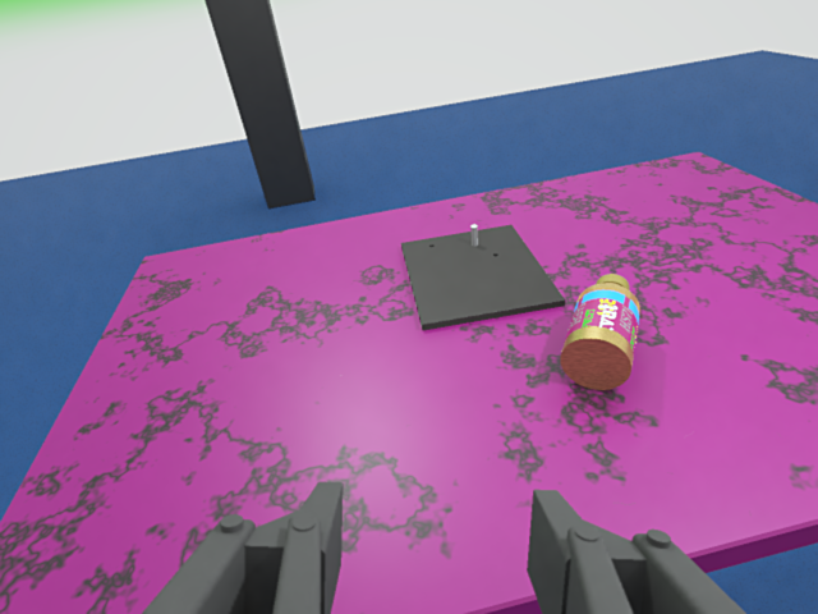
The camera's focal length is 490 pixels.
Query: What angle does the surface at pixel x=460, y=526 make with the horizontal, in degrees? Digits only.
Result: 0
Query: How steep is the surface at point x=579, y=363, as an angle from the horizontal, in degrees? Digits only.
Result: 90
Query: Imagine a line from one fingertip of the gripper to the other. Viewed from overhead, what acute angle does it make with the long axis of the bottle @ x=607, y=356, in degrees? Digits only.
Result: 66
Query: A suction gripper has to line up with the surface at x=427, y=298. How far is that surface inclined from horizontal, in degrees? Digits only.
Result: 0
